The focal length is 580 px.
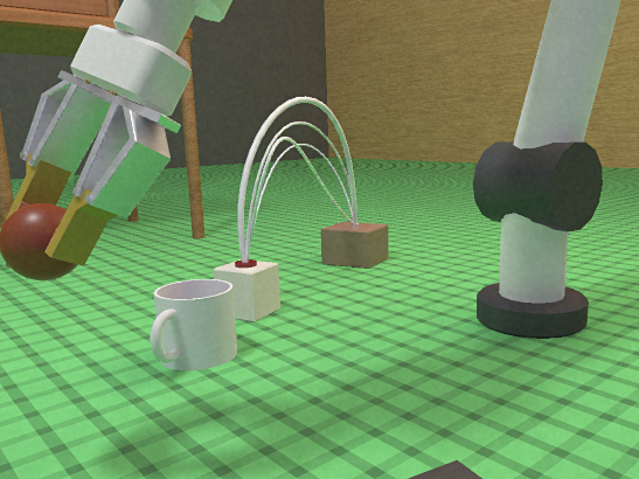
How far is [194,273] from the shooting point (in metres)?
1.016

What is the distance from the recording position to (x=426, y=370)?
0.578 meters

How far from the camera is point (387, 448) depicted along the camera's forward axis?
0.441 m

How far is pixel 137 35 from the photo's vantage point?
37.9 cm

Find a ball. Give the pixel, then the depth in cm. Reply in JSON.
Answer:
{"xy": [33, 242], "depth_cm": 37.4}

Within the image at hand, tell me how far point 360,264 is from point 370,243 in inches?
1.65

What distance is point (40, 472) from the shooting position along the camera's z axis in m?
0.433

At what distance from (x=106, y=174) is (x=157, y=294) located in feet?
0.911

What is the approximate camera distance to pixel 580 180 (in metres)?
0.635

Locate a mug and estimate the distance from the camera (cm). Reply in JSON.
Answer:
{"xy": [194, 325], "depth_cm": 59.7}

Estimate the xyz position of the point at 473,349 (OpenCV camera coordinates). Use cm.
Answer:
(16.9, 12.1, 62.7)

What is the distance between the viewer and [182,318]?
1.952 feet

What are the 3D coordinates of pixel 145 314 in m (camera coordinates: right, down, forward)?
(-0.234, 0.102, 0.798)

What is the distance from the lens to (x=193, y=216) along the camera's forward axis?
52.74 inches
